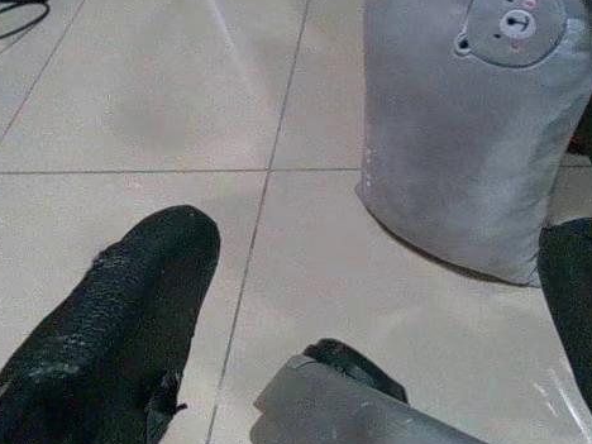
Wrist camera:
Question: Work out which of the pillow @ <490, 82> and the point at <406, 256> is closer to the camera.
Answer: The pillow @ <490, 82> is nearer the lens.

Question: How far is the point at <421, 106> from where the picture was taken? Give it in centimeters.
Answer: Roughly 49.3 centimeters from the viewpoint.

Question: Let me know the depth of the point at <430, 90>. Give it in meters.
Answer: 0.474 meters or so.

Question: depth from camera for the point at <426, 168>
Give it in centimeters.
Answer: 54.2 centimeters, roughly.

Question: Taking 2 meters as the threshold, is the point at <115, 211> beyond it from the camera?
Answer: No.

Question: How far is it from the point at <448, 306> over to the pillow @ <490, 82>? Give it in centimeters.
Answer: Roughly 31.3 centimeters.

